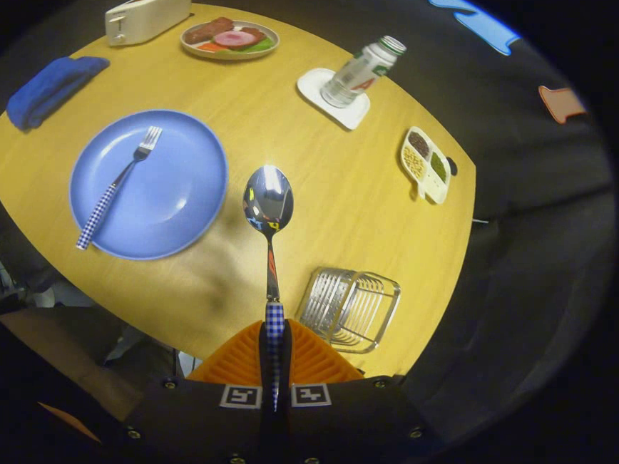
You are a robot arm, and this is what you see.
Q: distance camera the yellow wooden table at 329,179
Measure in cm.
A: 35.2 centimeters
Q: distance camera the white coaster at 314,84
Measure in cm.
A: 36.5 centimeters
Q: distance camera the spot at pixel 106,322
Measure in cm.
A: 37.6 centimeters
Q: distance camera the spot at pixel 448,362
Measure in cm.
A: 42.9 centimeters
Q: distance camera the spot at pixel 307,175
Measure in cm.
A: 33.8 centimeters
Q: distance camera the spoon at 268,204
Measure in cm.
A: 15.8 centimeters
